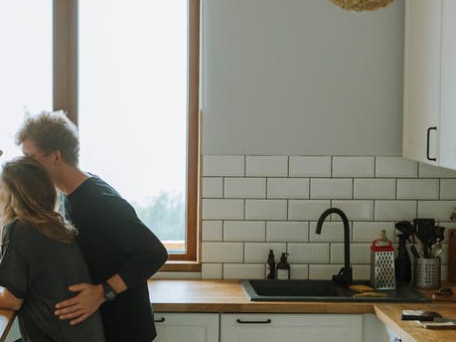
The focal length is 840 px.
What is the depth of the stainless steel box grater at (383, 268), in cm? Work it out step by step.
Endpoints: (383, 250), (383, 290)
Physical size ≈ 18.3 cm
Size in pixels = 290 − 250 = 40 px
Depth = focal length × physical size ÷ size in pixels = 840 × 18.3 ÷ 40 = 384.3 cm
